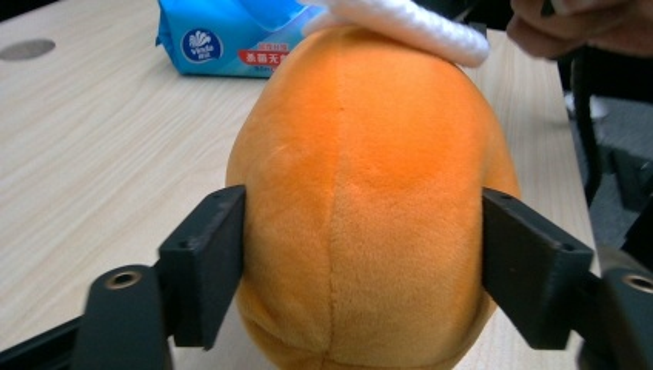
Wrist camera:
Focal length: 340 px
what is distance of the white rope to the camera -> 100 mm
